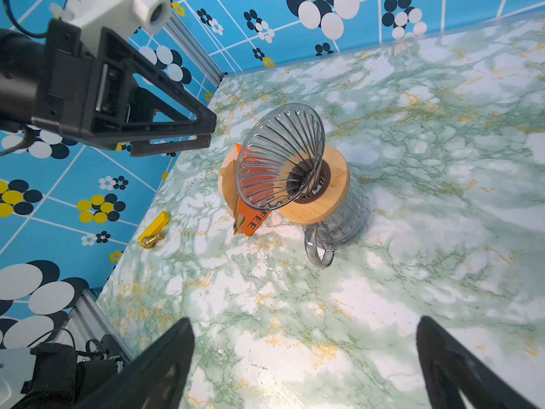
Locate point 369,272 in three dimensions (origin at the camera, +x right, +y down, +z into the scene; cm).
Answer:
(13.1, 8.5, 29.1)

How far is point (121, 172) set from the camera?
71.7 centimetres

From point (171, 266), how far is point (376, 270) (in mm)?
435

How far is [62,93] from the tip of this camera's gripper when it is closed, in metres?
0.191

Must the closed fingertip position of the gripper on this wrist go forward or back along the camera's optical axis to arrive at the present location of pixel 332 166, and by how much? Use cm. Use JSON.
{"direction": "forward", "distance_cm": 16.5}

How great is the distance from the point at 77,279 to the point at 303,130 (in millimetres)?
757

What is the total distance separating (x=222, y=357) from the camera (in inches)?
14.70

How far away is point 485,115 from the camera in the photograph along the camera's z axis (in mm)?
277

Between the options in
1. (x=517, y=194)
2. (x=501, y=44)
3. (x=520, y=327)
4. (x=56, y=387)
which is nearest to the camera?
(x=520, y=327)

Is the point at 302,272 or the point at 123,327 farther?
the point at 123,327

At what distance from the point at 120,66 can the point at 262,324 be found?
33.1 cm

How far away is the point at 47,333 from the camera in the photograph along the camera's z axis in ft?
2.221

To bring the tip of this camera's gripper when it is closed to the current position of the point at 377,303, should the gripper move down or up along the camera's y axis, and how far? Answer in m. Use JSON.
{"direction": "down", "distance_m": 0.068}

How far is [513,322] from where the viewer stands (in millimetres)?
195

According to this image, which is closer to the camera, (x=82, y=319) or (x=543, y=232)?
(x=543, y=232)

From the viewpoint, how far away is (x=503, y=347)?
0.635 feet

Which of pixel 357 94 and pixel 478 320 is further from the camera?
pixel 357 94

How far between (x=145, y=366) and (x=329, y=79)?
0.540 m

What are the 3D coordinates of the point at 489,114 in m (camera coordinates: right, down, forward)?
(0.301, -0.118, 0.273)

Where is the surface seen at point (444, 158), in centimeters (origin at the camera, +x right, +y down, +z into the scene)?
(24.1, -6.0, 28.8)

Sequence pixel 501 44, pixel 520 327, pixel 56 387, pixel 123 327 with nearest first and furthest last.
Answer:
pixel 520 327
pixel 501 44
pixel 56 387
pixel 123 327

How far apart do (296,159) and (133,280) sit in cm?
52.9

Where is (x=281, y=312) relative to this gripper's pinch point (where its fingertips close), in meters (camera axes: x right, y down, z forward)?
(0.004, 0.102, 0.249)

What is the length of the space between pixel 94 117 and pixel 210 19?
0.671m

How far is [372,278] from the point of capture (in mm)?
287

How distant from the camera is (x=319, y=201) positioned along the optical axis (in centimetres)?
25.2

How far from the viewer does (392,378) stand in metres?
0.237
